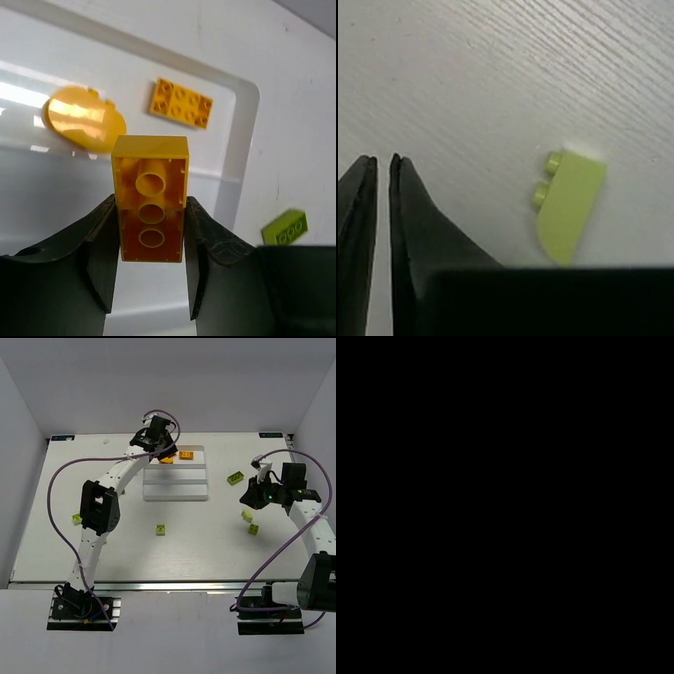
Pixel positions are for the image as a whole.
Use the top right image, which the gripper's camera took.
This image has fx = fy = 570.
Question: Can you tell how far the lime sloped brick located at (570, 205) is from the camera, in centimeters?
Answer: 25.3 centimeters

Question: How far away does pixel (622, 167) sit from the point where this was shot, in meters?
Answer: 0.282 meters

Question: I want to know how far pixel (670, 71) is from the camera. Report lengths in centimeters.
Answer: 27.8 centimeters

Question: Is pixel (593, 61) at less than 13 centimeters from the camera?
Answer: no

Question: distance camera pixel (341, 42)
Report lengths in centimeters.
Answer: 28.5 centimeters

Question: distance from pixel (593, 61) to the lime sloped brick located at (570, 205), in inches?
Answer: 2.9 inches

